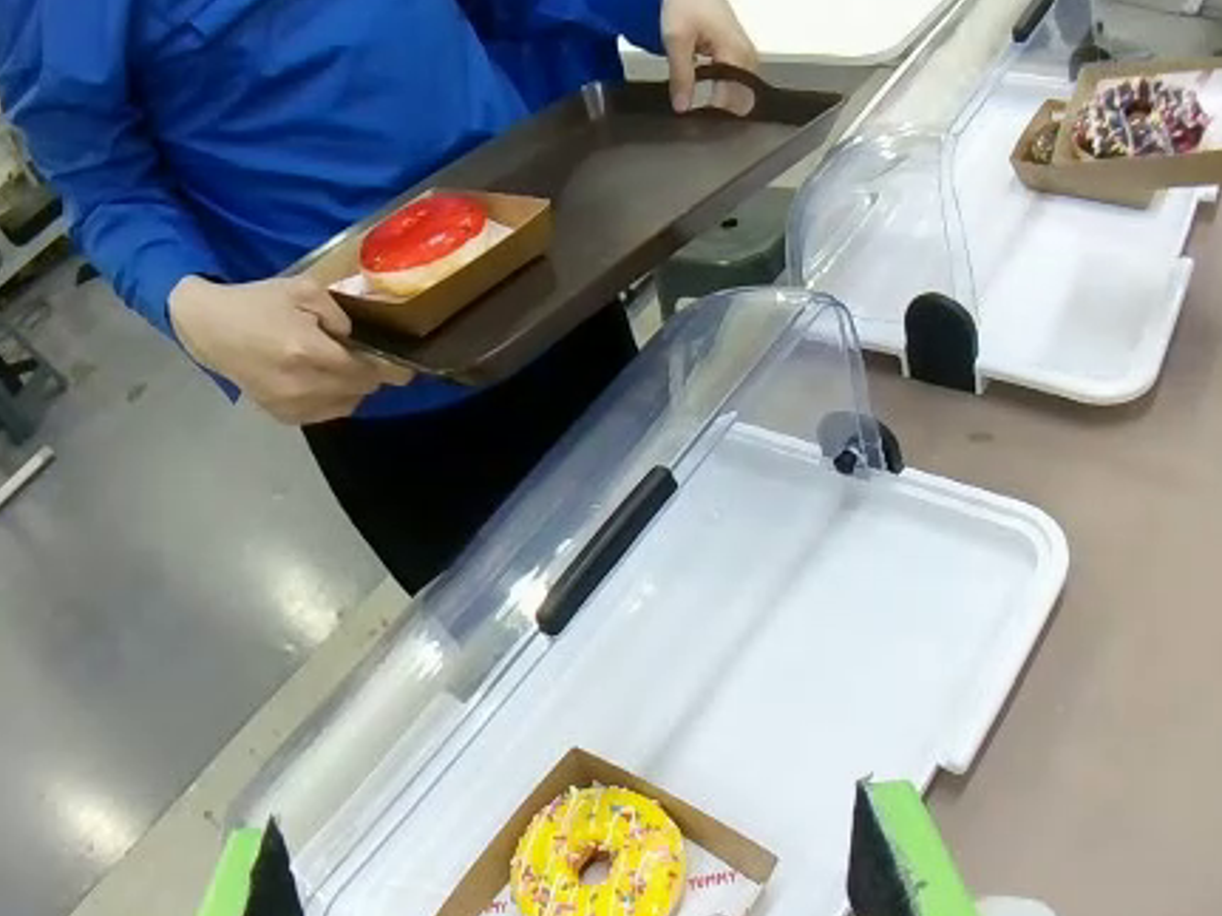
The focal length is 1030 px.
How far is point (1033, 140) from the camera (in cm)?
80.7
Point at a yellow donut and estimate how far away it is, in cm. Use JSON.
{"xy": [579, 826], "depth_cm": 53.2}
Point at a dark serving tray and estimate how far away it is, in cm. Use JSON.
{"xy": [636, 174], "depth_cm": 69.9}
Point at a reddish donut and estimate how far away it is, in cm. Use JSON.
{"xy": [440, 222], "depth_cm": 64.6}
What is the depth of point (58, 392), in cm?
333.3
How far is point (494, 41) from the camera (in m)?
0.858
